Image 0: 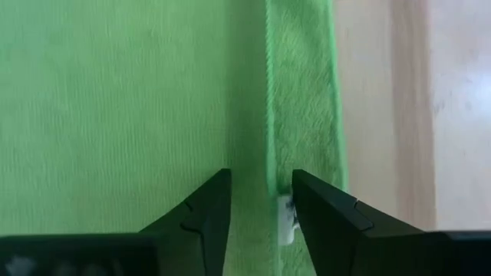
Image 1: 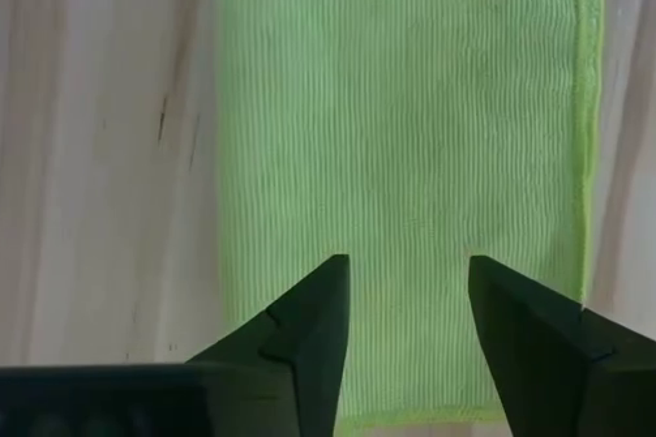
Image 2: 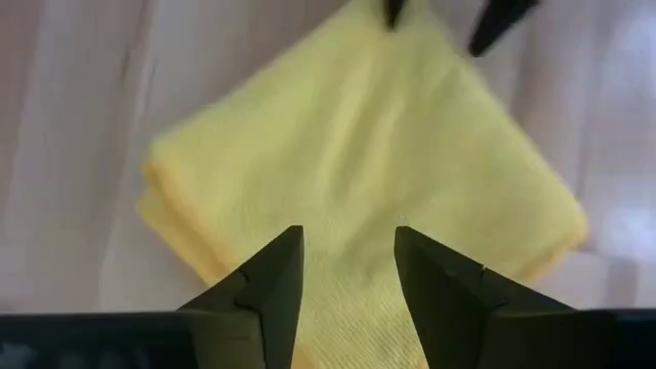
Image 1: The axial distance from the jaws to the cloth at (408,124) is 76 millimetres.
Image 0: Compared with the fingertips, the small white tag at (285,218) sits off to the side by 8 millimetres right.
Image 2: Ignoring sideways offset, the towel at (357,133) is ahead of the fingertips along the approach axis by 56 millimetres.
